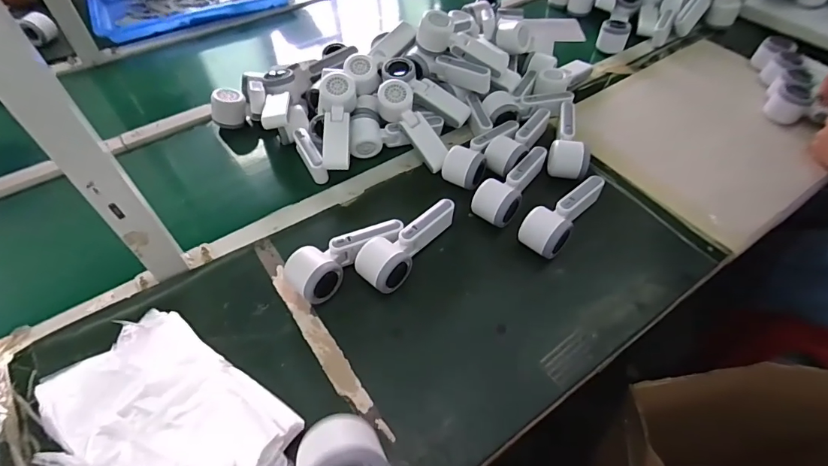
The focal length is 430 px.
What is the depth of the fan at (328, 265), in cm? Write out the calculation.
Opposite edges: (308, 302), (400, 220)
Actual span across the line of sight ≈ 16.4 cm
Span in pixels = √((400 − 308)² + (302 − 220)²) = 123 px
Depth = focal length × actual span / span in pixels = 430 × 16.4 / 123 = 57.3 cm
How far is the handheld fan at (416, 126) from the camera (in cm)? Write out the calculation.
Opposite edges: (383, 82), (437, 172)
Actual span across the line of sight ≈ 17.4 cm
Span in pixels = √((437 − 383)² + (172 − 82)²) = 105 px
Depth = focal length × actual span / span in pixels = 430 × 17.4 / 105 = 71.3 cm
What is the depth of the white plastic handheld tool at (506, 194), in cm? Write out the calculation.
Opposite edges: (540, 146), (492, 225)
Actual span across the line of sight ≈ 13.8 cm
Span in pixels = √((540 − 492)² + (225 − 146)²) = 92 px
Depth = focal length × actual span / span in pixels = 430 × 13.8 / 92 = 64.5 cm
